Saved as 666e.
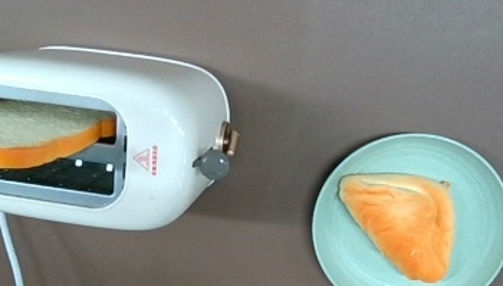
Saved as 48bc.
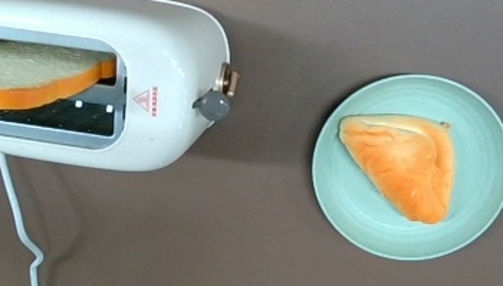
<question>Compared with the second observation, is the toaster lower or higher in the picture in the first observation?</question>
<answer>lower</answer>
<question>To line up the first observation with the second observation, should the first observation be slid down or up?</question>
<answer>up</answer>
